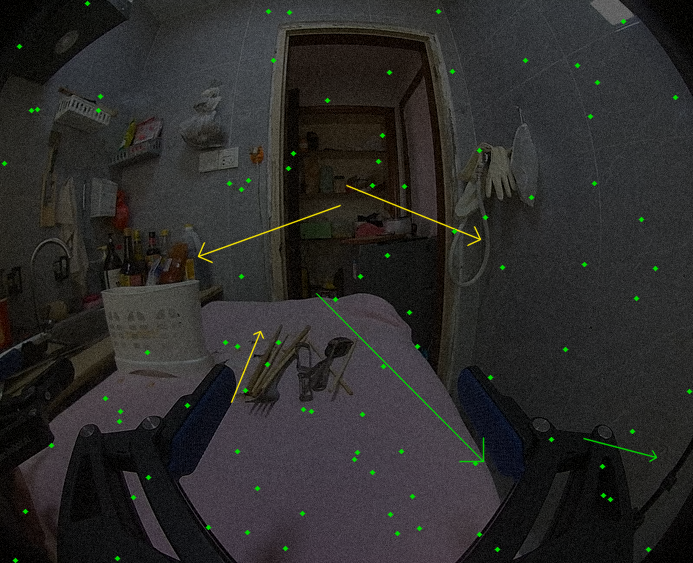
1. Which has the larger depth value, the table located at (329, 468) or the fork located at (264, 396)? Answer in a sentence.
Of the table located at (329, 468) and the fork located at (264, 396), the one with the larger depth is the fork.
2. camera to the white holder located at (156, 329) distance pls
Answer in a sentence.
Relative to the camera, the white holder located at (156, 329) sits at a depth of 0.301 m.
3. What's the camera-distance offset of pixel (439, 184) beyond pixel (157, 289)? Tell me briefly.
Depth-wise, pixel (439, 184) exceeds pixel (157, 289) by 0.768 m.
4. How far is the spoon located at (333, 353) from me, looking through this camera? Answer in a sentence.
The spoon located at (333, 353) has a depth from the camera of 0.398 m.
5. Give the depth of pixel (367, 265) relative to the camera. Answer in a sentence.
From the viewpoint of this photo, pixel (367, 265) is 1.380 m away.
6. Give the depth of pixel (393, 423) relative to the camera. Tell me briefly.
Measured from the camera, pixel (393, 423) is 0.235 m away.
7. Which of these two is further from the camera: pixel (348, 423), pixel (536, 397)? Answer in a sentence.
Of pixel (348, 423) and pixel (536, 397), the more remote from the camera is pixel (536, 397).
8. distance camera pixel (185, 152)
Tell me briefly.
The depth at pixel (185, 152) is 0.856 m.
